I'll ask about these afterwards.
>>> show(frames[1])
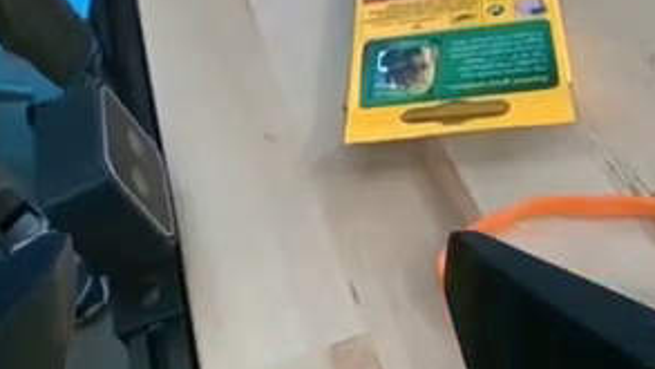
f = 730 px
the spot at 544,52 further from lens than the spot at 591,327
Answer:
Yes
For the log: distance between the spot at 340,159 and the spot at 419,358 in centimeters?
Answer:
7.6
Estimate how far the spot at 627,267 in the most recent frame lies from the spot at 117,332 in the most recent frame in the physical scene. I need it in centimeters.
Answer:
14.9
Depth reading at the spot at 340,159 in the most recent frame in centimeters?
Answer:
25.4
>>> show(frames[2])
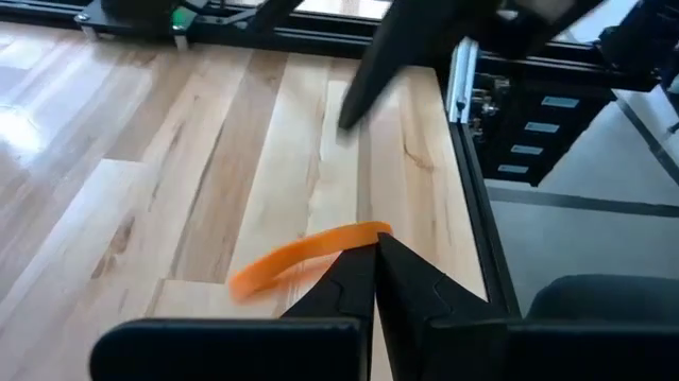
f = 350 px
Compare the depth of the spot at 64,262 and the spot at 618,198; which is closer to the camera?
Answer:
spot at 64,262
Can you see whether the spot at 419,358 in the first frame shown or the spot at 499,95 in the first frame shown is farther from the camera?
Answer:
spot at 499,95 in the first frame shown
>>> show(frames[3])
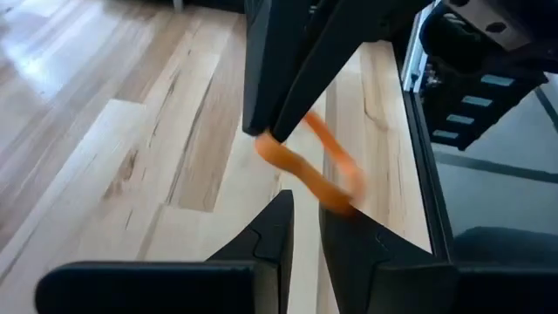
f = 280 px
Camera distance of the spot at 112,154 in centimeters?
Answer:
24.7
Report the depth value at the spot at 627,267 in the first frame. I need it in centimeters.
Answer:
20.9
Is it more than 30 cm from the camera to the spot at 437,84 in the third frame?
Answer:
Yes
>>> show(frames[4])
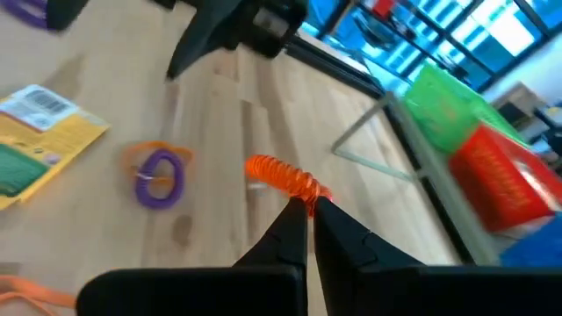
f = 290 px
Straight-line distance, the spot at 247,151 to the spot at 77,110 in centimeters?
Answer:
18.0
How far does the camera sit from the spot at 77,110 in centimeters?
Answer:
25.6
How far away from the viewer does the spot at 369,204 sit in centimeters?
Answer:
44.0
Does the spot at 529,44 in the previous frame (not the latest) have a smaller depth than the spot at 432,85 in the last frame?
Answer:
Yes
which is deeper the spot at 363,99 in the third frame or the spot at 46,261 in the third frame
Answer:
spot at 363,99 in the third frame
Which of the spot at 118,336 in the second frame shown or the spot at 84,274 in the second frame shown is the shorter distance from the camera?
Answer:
spot at 118,336 in the second frame shown
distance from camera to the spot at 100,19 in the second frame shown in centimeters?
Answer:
39.4
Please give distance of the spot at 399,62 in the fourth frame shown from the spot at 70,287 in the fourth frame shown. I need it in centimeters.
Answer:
383.9
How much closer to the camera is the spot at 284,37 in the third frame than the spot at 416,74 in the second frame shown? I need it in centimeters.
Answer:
35.0
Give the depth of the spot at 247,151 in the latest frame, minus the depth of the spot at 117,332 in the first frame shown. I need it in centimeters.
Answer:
13.5
